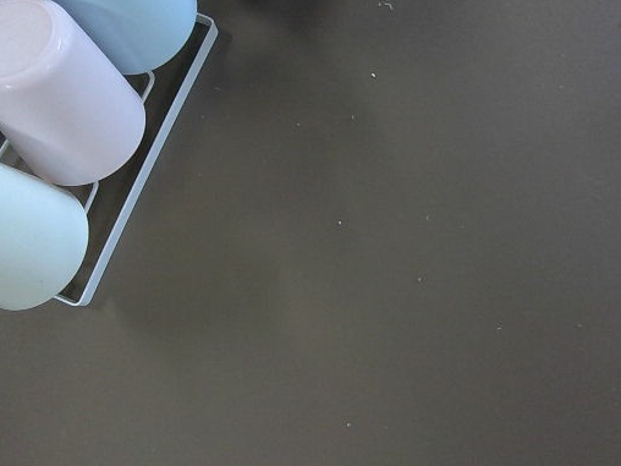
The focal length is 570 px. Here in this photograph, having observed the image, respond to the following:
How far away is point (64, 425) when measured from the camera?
388 mm

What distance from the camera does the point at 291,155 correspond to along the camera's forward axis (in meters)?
0.404

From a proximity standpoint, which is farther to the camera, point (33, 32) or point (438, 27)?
point (438, 27)

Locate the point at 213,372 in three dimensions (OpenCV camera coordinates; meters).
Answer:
(-0.066, 0.095, 0.387)

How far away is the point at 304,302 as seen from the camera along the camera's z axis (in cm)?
39.0

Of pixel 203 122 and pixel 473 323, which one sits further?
pixel 203 122

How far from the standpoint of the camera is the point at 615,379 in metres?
0.374

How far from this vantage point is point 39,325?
1.303 feet

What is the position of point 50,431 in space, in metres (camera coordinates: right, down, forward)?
(-0.178, 0.136, 0.388)

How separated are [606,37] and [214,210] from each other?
30.3cm

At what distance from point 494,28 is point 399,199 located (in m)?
0.143

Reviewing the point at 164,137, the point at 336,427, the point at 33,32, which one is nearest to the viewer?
the point at 33,32

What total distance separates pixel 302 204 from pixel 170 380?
0.495ft

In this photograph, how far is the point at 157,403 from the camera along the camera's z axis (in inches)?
15.22

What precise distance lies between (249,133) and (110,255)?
5.18 inches

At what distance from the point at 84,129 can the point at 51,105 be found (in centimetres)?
2.3

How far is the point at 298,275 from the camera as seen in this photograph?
0.393m

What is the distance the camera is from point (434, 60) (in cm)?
40.7

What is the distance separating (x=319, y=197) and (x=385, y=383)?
13.3 centimetres

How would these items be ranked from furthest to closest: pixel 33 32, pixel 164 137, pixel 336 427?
pixel 164 137 > pixel 336 427 > pixel 33 32

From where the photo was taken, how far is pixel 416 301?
0.387 metres

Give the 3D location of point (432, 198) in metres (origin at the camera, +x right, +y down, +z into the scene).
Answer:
(0.084, -0.024, 0.395)

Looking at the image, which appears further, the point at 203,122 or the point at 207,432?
the point at 203,122
